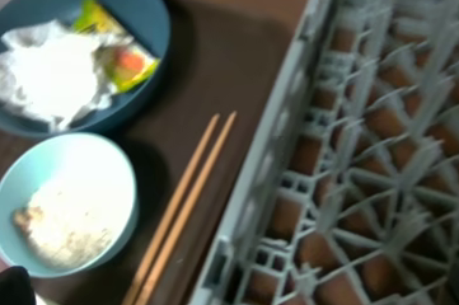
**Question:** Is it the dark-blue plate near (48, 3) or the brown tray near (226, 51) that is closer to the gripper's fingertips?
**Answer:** The brown tray

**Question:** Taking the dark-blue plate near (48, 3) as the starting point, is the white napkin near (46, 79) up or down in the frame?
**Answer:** Down

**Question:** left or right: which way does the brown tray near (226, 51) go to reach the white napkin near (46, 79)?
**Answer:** Left

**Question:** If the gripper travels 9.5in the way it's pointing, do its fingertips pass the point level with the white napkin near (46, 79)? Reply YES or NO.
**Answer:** NO

